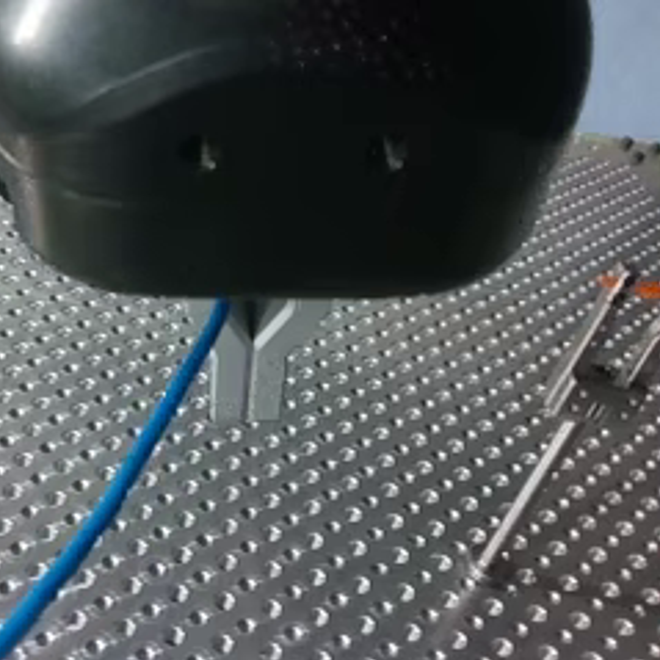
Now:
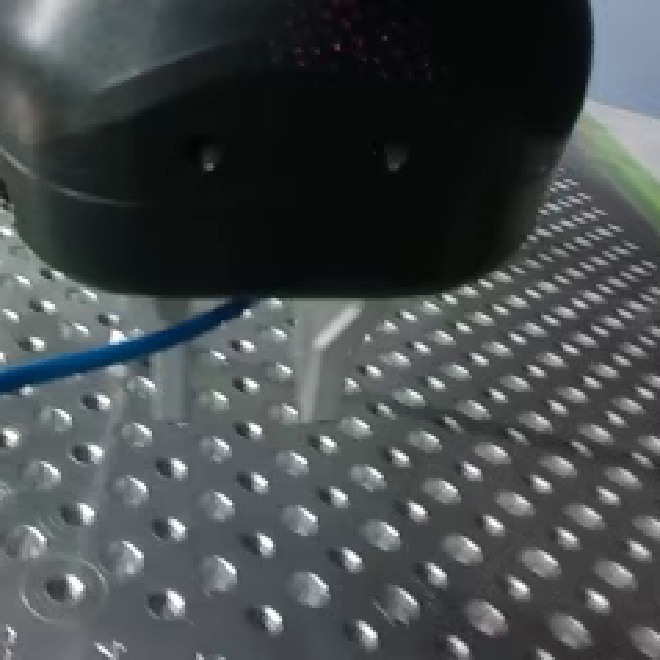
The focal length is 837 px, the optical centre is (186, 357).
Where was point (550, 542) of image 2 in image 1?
out of view
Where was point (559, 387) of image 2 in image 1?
out of view
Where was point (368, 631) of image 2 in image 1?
out of view
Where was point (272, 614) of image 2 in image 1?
out of view
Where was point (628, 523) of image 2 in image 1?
out of view
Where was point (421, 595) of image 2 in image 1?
out of view
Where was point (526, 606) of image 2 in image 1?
out of view
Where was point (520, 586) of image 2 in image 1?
out of view
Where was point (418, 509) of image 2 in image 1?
out of view
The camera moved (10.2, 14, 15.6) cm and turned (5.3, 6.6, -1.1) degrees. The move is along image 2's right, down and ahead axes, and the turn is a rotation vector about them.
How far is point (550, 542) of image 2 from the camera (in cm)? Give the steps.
Same point in image 1: out of view, so can't triangulate
Estimated depth ≈ 20.6 cm
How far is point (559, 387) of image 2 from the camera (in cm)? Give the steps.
Same point in image 1: out of view, so can't triangulate
Estimated depth ≈ 27.2 cm
